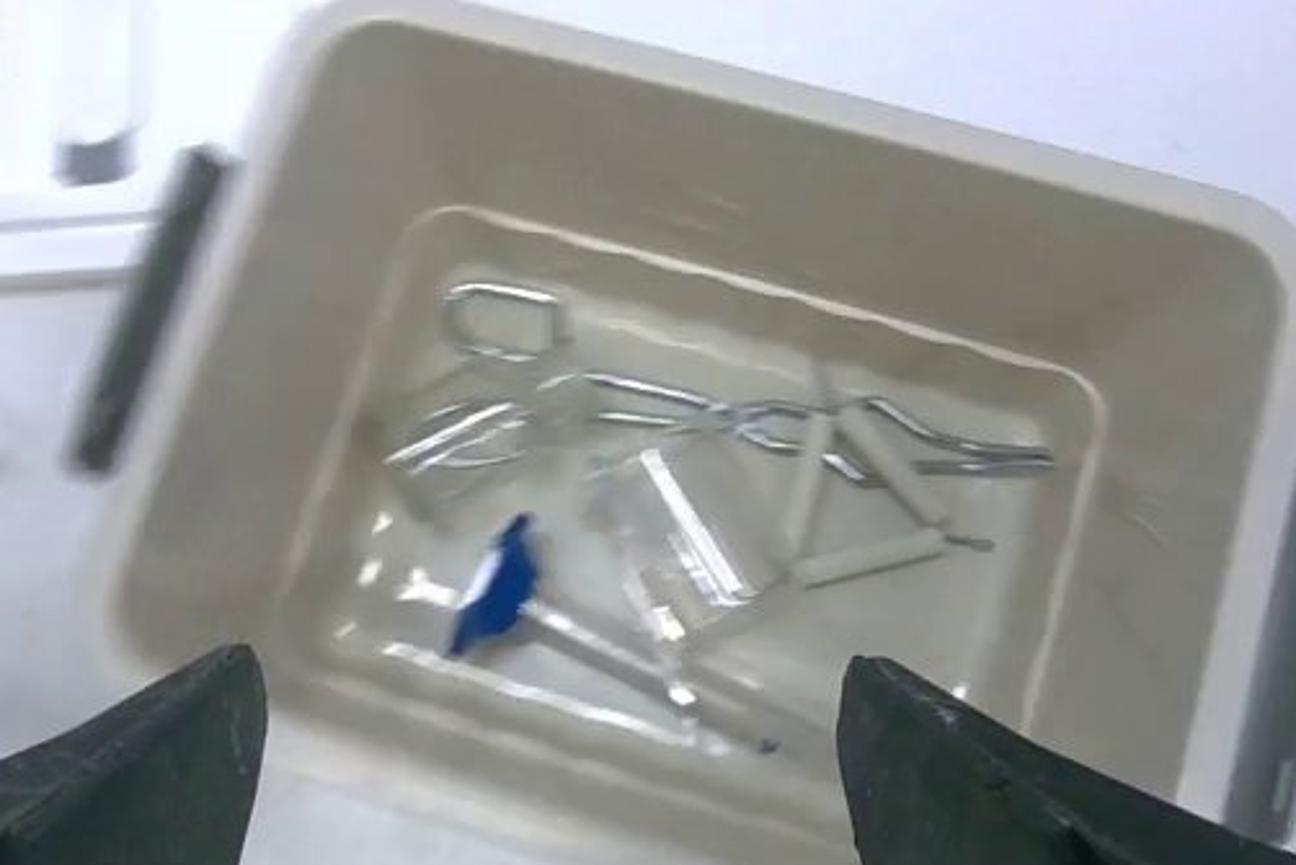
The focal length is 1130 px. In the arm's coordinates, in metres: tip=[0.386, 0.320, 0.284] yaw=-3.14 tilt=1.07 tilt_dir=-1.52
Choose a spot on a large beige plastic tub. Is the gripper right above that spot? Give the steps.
Large beige plastic tub: pixel (765, 223)
Spot straight below the gripper: (615, 721)
Gap right in the image ≈ 0.052 m
Gap up in the image ≈ 0.158 m
Image right, in the arm's axes = (cos(yaw), sin(yaw)) = (cos(-3.14), sin(-3.14)) = (-1.000, -0.002)
Image up, in the arm's axes = (-sin(yaw), cos(yaw)) = (0.002, -1.000)
Move = gap right × image right + gap up × image up = 0.052 × (-1.000, -0.002) + 0.158 × (0.002, -1.000) = (-0.052, -0.158) m
Goal = tip + move = (0.386, 0.320) + (-0.052, -0.158) = (0.334, 0.162) m
Length of the move = √((-0.052)² + (-0.158)²) = 0.166 m
Lined up (within 0.02 m)? 0.166 ≥ 0.02, so no
